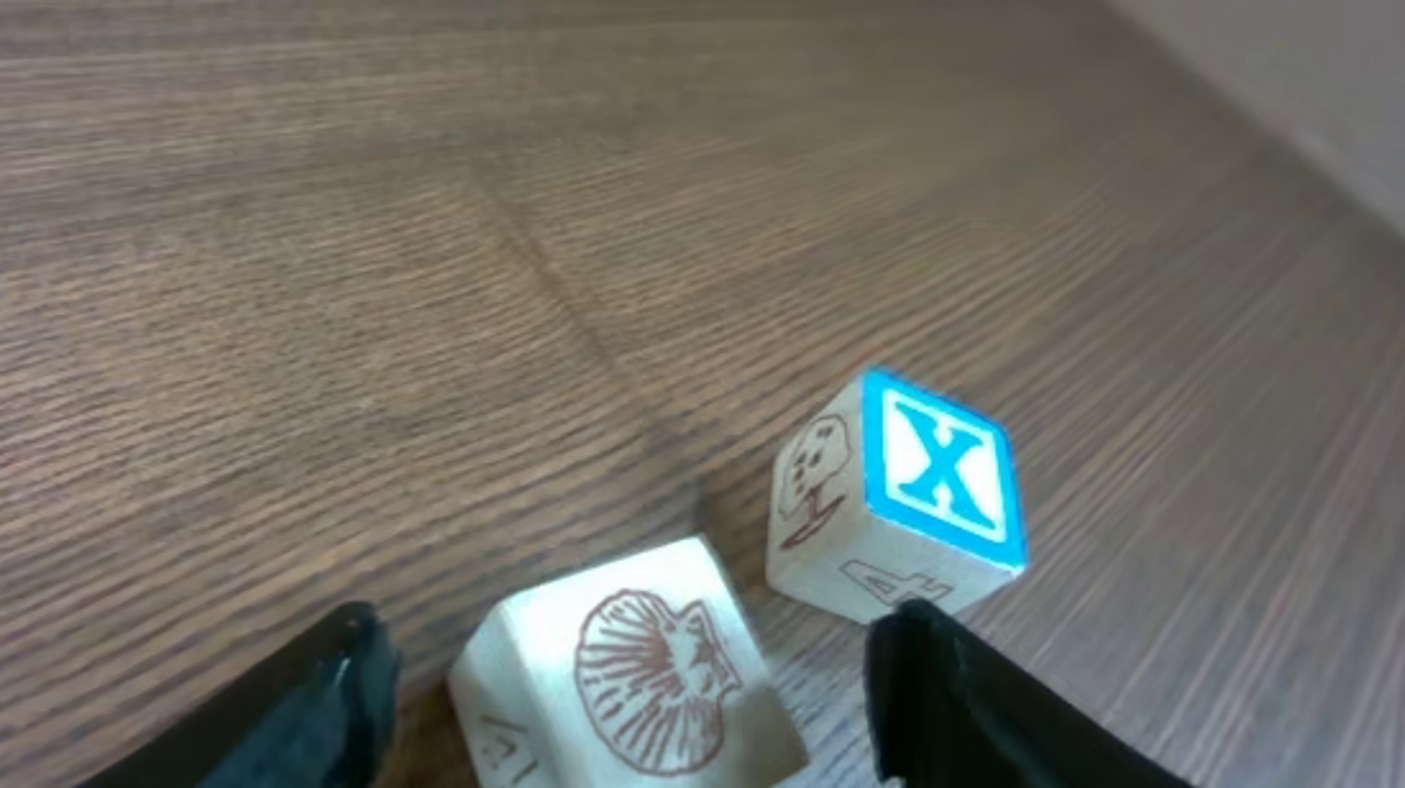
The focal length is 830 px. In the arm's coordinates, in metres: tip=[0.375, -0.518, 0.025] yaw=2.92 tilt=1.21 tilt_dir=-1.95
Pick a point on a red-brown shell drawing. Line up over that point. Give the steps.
Red-brown shell drawing: at (656, 679)
Going straight down, the gripper lands at: (635, 647)
Gap right in the image ≈ 0.003 m
Gap up in the image ≈ -0.002 m
Image right, in the arm's axes = (cos(yaw), sin(yaw)) = (cos(2.92), sin(2.92)) = (-0.976, 0.220)
Image up, in the arm's axes = (-sin(yaw), cos(yaw)) = (-0.220, -0.976)
Move = gap right * image right + gap up * image up = 0.003 * (-0.976, 0.220) + (-0.002) * (-0.220, -0.976) = (-0.002, 0.003) m
New position = tip + move = (0.375, -0.518) + (-0.002, 0.003) = (0.373, -0.515) m
Distance to move = sqrt((-0.002)^2 + 0.003^2) = 0.004 m
Lined up before the move (within 0.02 m)? 0.004 < 0.02, so yes
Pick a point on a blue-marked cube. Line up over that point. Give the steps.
Blue-marked cube: at (894, 518)
Going straight down, the gripper lands at: (635, 647)
Gap right in the image ≈ 0.041 m
Gap up in the image ≈ 0.026 m
Image right, in the arm's axes = (cos(yaw), sin(yaw)) = (cos(2.92), sin(2.92)) = (-0.976, 0.220)
Image up, in the arm's axes = (-sin(yaw), cos(yaw)) = (-0.220, -0.976)
Move = gap right * image right + gap up * image up = 0.041 * (-0.976, 0.220) + 0.026 * (-0.220, -0.976) = (-0.046, -0.016) m
New position = tip + move = (0.375, -0.518) + (-0.046, -0.016) = (0.329, -0.534) m
Distance to move = sqrt((-0.046)^2 + (-0.016)^2) = 0.049 m
Lined up before the move (within 0.02 m)? 0.049 >= 0.02, so no
